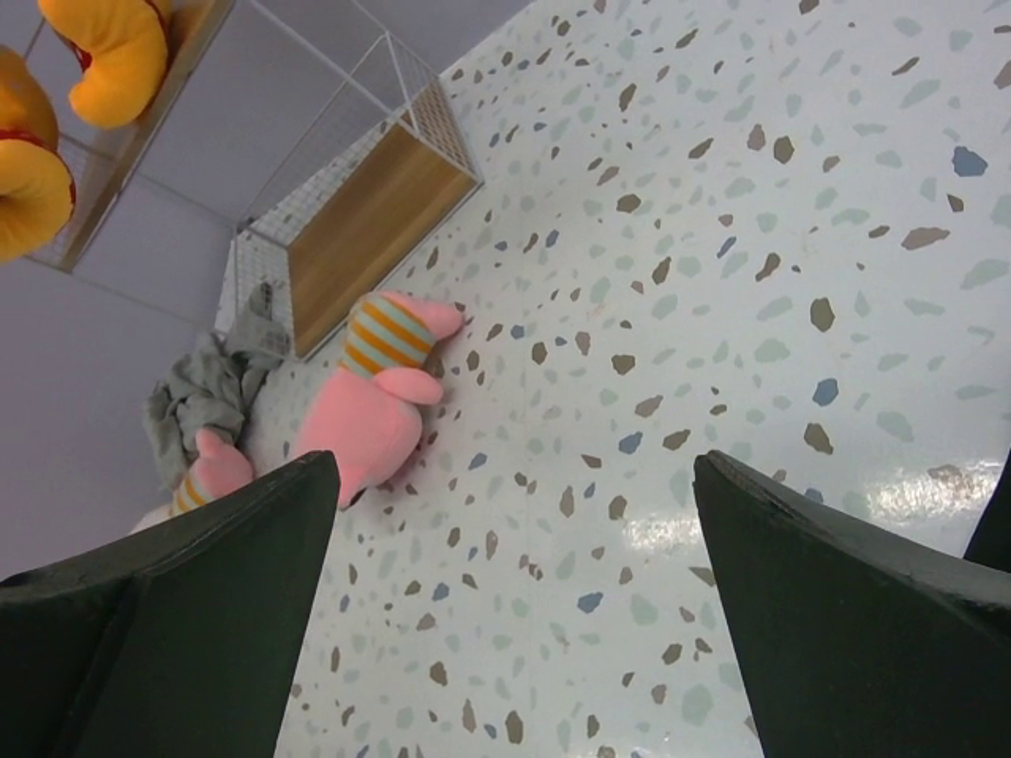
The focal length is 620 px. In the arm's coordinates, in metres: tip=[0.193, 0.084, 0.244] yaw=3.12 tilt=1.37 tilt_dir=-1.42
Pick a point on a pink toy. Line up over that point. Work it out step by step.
Pink toy: pixel (364, 417)
Spot straight below the gripper: (815, 572)
Gap right in the image ≈ -0.288 m
Gap up in the image ≈ 0.135 m
Image right, in the arm's axes = (cos(yaw), sin(yaw)) = (cos(3.12), sin(3.12)) = (-1.000, 0.022)
Image up, in the arm's axes = (-sin(yaw), cos(yaw)) = (-0.022, -1.000)
Move = gap right × image right + gap up × image up = -0.288 × (-1.000, 0.022) + 0.135 × (-0.022, -1.000) = (0.285, -0.141) m
New position = tip + move = (0.193, 0.084) + (0.285, -0.141) = (0.478, -0.057) m
Distance to move = √(0.285² + (-0.141)²) = 0.318 m
Lined up already (within 0.02 m)? 0.318 ≥ 0.02, so no
